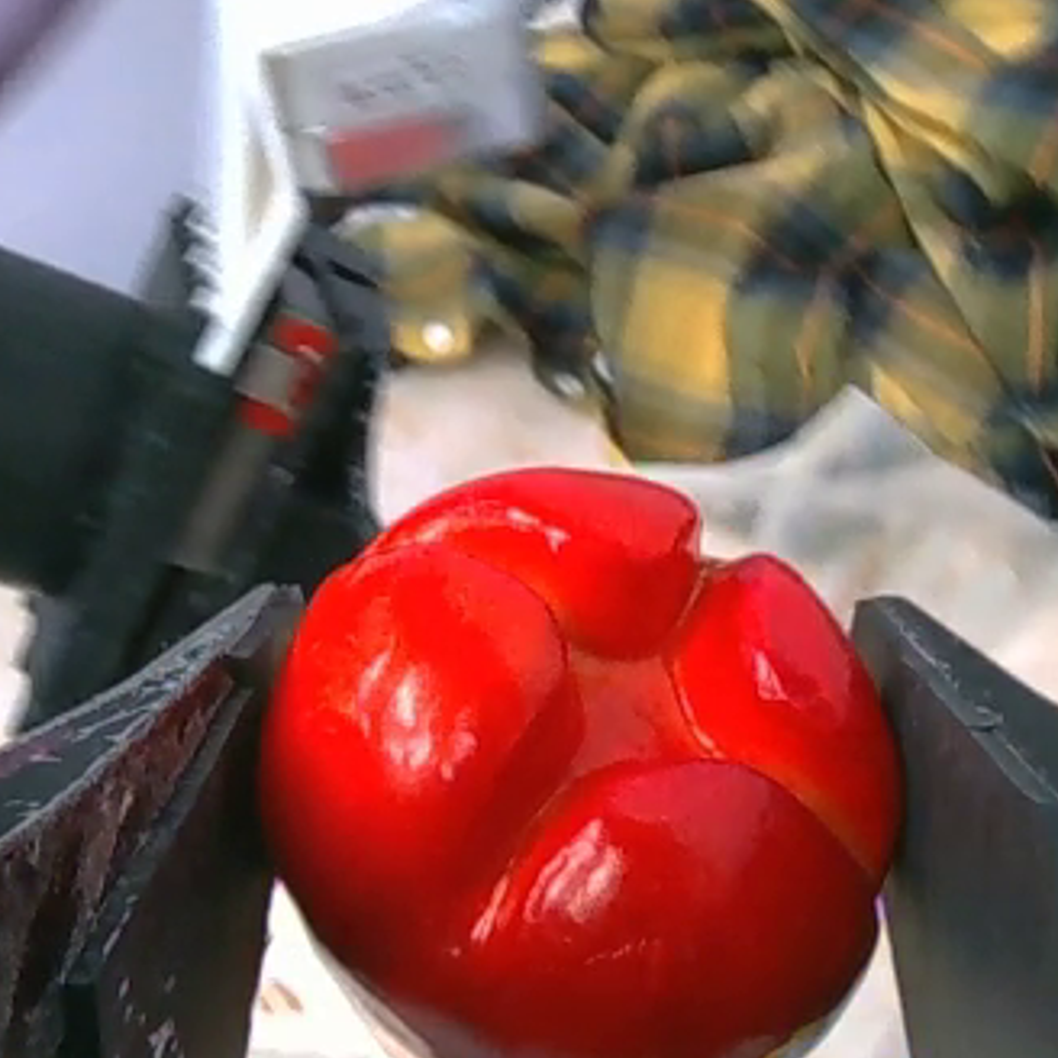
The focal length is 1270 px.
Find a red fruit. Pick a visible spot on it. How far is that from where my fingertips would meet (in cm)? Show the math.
Where the fingertips would meet: pixel (590, 637), depth ≈ 14.9 cm
Red fruit: pixel (582, 778), depth ≈ 11.0 cm
Ahead = object depth - fingertip depth = 11.0 - 14.9 = -3.9 cm
Right of the fingertips ≈ 0.0 cm
Down from the fingertips ≈ 0.7 cm
Distance = sqrt(ahead^2 + right^2 + down^2) = sqrt((-3.9)^2 + 0.0^2 + 0.7^2) = 4.0 cm
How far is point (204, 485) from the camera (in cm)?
20.8
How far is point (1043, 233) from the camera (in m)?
0.52
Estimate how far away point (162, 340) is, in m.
0.21
